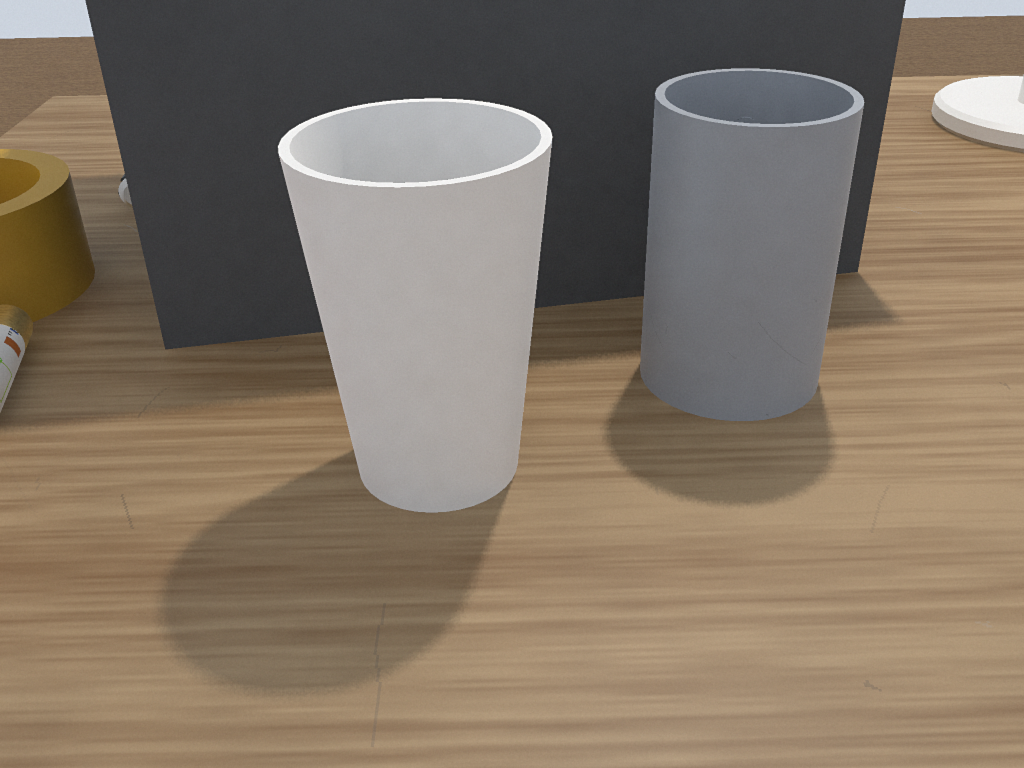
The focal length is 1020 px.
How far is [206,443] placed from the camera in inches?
13.81

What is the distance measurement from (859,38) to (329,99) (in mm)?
207

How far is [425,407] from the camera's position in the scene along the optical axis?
291 mm

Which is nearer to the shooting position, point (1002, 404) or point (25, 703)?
point (25, 703)

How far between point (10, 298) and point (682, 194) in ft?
0.914

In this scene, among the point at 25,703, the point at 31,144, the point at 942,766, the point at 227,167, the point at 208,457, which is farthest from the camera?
the point at 31,144

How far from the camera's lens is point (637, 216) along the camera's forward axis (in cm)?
41.9

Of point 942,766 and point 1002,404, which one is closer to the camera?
point 942,766

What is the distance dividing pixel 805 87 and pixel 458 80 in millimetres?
124

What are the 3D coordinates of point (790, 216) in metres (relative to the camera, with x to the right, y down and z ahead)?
(0.087, -0.052, 0.316)

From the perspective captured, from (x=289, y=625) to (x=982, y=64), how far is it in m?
4.583

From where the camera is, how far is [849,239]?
0.446 m

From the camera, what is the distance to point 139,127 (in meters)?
0.361

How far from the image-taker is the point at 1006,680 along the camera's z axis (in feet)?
0.838

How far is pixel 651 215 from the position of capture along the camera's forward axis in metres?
0.347

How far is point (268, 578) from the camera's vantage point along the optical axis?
0.959ft

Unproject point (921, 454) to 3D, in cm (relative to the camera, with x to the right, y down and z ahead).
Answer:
(13.6, 2.3, 33.7)
